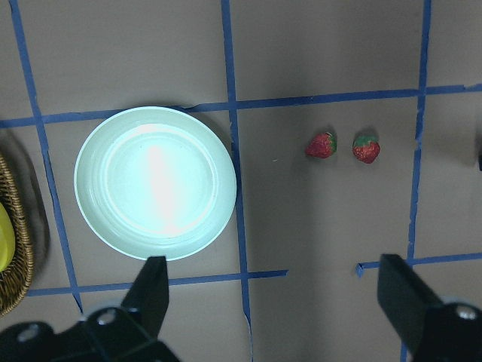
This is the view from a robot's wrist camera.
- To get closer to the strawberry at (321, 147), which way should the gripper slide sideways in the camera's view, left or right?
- right
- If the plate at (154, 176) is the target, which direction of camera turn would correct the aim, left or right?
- left
